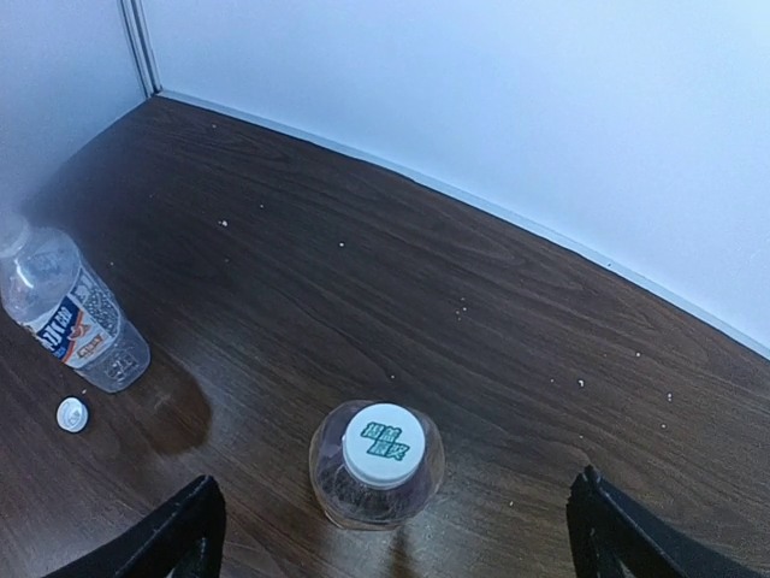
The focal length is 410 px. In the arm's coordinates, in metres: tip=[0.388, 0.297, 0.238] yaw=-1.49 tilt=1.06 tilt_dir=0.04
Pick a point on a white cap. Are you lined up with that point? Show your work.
White cap: pixel (383, 442)
Going straight down, the gripper lands at: (384, 526)
Gap right in the picture ≈ -0.003 m
Gap up in the picture ≈ 0.027 m
Picture right, in the arm's axes = (cos(yaw), sin(yaw)) = (cos(-1.49), sin(-1.49)) = (0.081, -0.997)
Picture up, in the arm's axes = (-sin(yaw), cos(yaw)) = (0.997, 0.081)
Move = gap right × picture right + gap up × picture up = -0.003 × (0.081, -0.997) + 0.027 × (0.997, 0.081) = (0.027, 0.005) m
New position = tip + move = (0.388, 0.297) + (0.027, 0.005) = (0.415, 0.302) m
Distance to move = √(0.027² + 0.005²) = 0.027 m
Lined up (within 0.02 m)? 0.027 ≥ 0.02, so no
